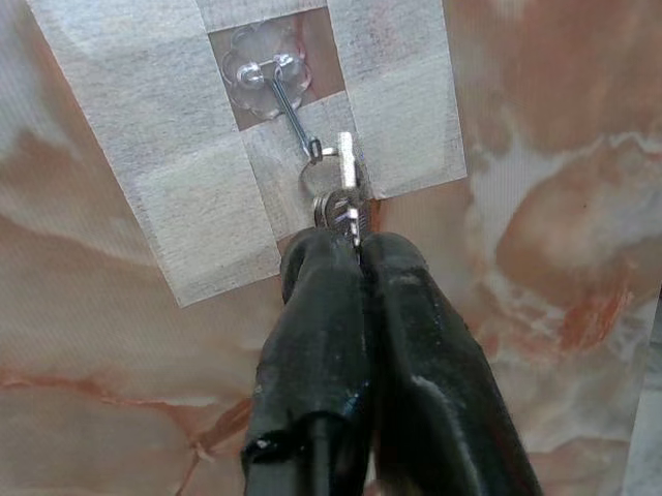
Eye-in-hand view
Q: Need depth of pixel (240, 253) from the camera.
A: about 11.9 cm
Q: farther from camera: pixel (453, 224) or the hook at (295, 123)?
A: pixel (453, 224)
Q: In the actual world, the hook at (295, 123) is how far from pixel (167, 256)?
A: about 5.0 cm
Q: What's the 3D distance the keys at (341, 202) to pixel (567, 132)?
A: about 8.4 cm
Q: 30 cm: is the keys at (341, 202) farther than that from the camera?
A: no
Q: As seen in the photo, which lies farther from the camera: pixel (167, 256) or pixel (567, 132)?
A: pixel (567, 132)
